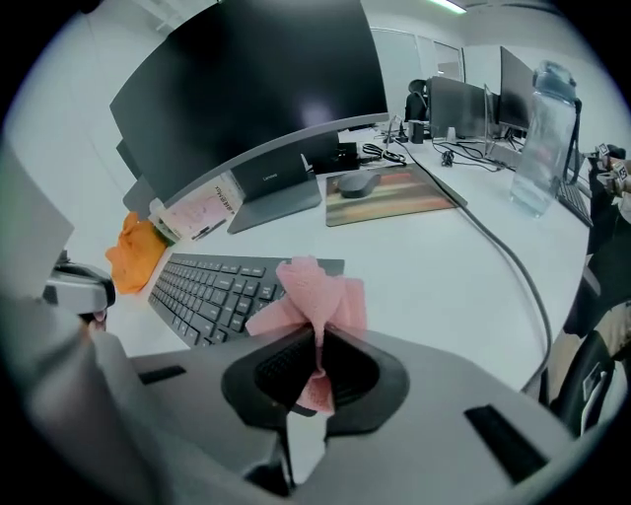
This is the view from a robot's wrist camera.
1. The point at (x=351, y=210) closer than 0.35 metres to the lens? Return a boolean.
True
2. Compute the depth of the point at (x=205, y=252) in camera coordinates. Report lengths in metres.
Around 0.287 metres.
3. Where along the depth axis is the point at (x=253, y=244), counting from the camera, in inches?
I'd say 9.8 inches.
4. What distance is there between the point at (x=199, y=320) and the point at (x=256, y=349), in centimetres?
It comes to 14.8 centimetres.
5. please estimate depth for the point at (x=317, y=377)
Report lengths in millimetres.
I'd estimate 100 millimetres.
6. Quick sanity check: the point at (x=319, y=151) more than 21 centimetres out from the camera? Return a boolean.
True
